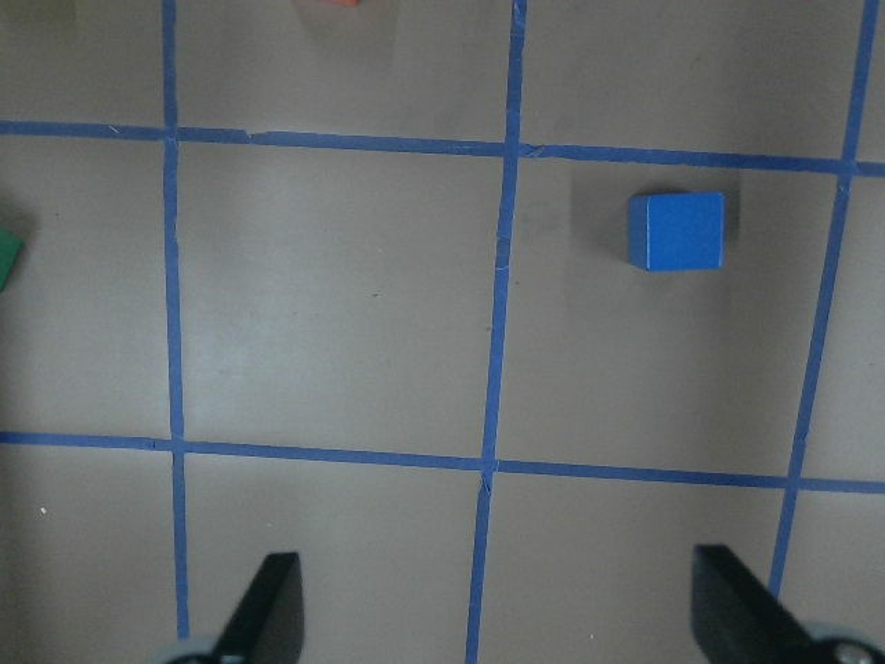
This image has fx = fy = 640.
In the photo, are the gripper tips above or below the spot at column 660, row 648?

Above

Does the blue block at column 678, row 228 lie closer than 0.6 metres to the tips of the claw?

Yes

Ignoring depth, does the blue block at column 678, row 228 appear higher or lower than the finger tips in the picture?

Higher

